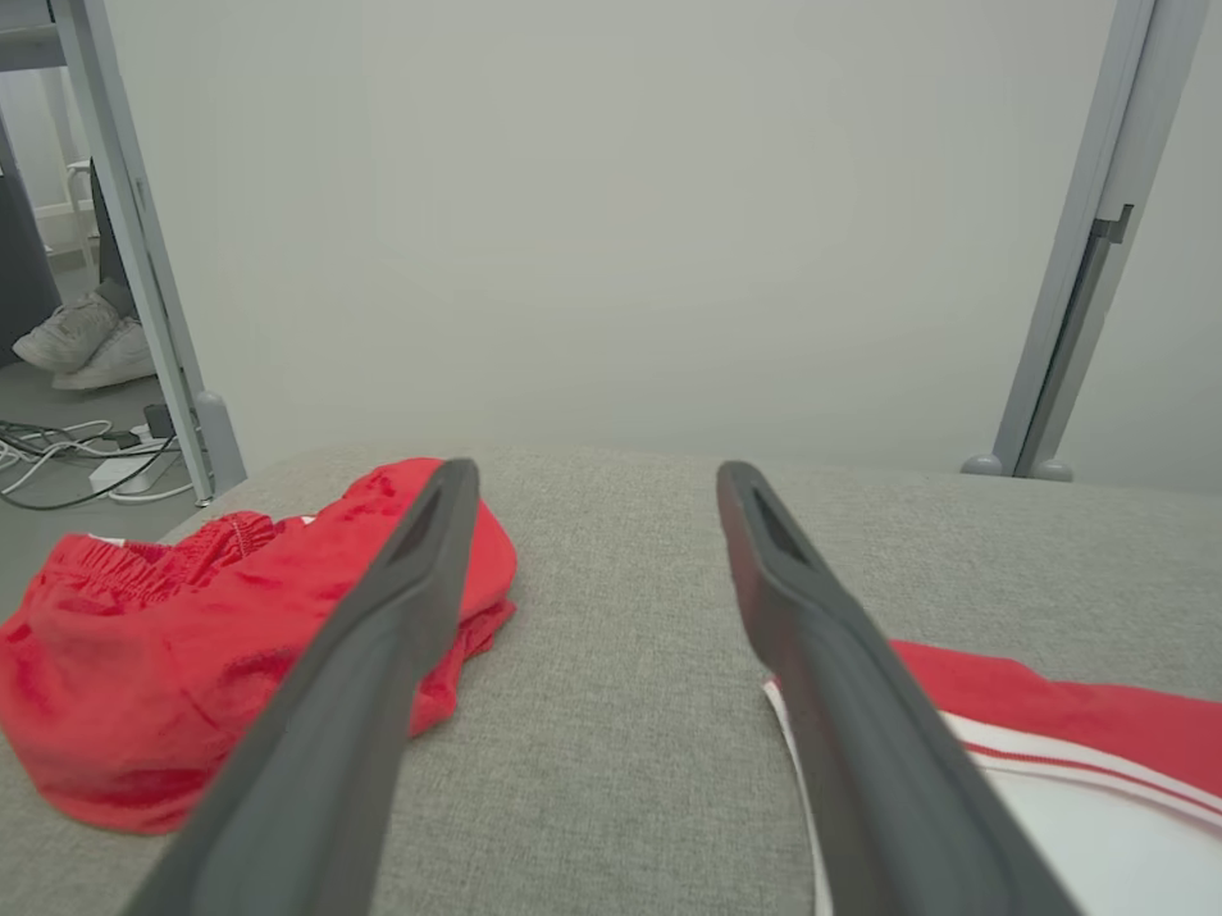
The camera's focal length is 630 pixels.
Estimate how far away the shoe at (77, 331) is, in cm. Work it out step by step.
Physical size ≈ 21.0 cm
Opposite edges: (33, 366), (111, 305)
Size in pixels = sqrt((111 - 33)^2 + (366 - 305)^2) = 99 px
Distance = focal length * physical size / size in pixels = 630 * 21.0 / 99 = 133.6 cm
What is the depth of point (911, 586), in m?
0.289
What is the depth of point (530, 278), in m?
0.681
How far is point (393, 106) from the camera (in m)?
0.626
